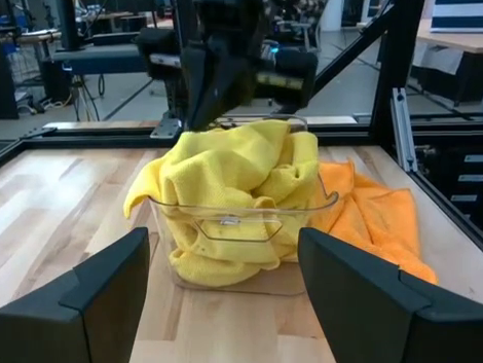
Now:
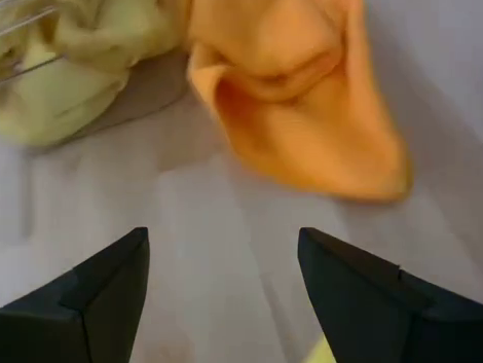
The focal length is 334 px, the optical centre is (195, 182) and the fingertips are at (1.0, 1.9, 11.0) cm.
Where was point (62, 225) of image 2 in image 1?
[198, 342]
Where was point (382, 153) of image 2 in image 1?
out of view
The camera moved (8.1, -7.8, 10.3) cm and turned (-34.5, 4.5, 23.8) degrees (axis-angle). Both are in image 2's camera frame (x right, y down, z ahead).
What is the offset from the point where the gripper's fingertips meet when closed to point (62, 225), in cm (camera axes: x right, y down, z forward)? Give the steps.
Same point in image 1: (198, 342)
Lens distortion: small
With the camera's turn undone = (198, 342) rotated by (34.5, -4.5, -23.8) degrees = (191, 127)
Disparity in x = 191 - 62 = 129 px
Pixels from centre = 191 - 195 = -4 px
Depth = (focal length * move right - pixels from centre * move ahead) / disparity = (334 * 8.1 - (-4) * 10.3) / 129 = (2705.4 - (-41.2)) / 129 = 2746.6 / 129 = 21.3 cm
Right of the camera = (x - centre x) * depth / focal length = (62 - 195) * 21.3 / 334 = -8.5 cm
Down from the camera = (y - centre y) * depth / focal length = (225 - 182) * 21.3 / 334 = 2.7 cm
Offset = (right, down, depth) - fingertips = (-8.5, 2.7, 21.3) - (1.0, 1.9, 11.0) = (-9.5, 0.8, 10.3) cm
Between the fingers? no
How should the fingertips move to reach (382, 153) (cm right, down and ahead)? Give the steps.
Same point in image 1: out of view, so can't triangulate
Depth ~ 15.5 cm
Right of the camera = (x - centre x) * depth / focal length = (382 - 195) * 15.5 / 334 = 8.7 cm
Down from the camera = (y - centre y) * depth / focal length = (153 - 182) * 15.5 / 334 = -1.3 cm
Offset = (right, down, depth) - fingertips = (8.7, -1.3, 15.5) - (1.0, 1.9, 11.0) = (7.7, -3.2, 4.5) cm
Between the fingers? no
